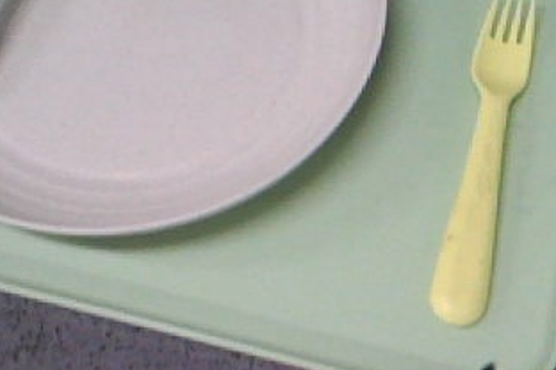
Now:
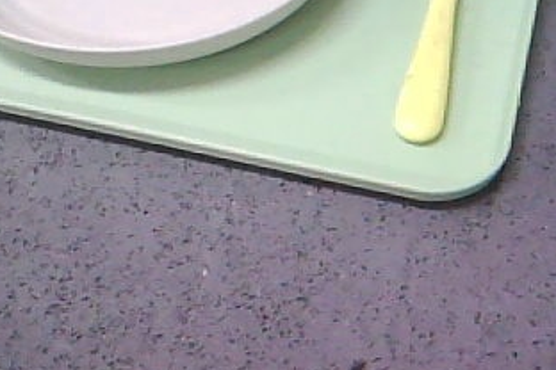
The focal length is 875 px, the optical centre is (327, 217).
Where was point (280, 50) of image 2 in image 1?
[295, 185]
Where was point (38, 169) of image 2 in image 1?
[18, 356]
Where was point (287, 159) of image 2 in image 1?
[304, 355]
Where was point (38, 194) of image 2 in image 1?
out of view
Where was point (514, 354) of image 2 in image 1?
out of view
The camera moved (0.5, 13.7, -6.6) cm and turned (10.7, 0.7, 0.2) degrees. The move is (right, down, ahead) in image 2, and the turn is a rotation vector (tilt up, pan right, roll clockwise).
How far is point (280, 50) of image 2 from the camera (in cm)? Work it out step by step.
Match in image 1: (295, 185)
Lens distortion: small
Corrected for the turn = (295, 185) rotated by (-10.7, -0.7, -0.2) degrees = (284, 350)
Parallax in y = 350 − 50 = 300 px
Pixels from centre = 350 − 217 = 133 px
Depth = (focal length × move down − pixels from centre × move ahead) / parallax = (875 × 13.7 − 133 × (-6.6)) / 300 = (11987.5 − (-877.8)) / 300 = 12865.3 / 300 = 42.9 cm
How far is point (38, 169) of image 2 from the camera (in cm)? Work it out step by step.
Match in image 1: (18, 356)
Lens distortion: small
Corrected for the turn = (18, 356) rotated by (-10.7, -0.7, -0.2) degrees = (-9, 533)
Parallax in y = 533 − 169 = 364 px
Pixels from centre = 533 − 217 = 316 px
Depth = (focal length × move down − pixels from centre × move ahead) / parallax = (875 × 13.7 − 316 × (-6.6)) / 364 = (11987.5 − (-2085.6)) / 364 = 14073.1 / 364 = 38.7 cm
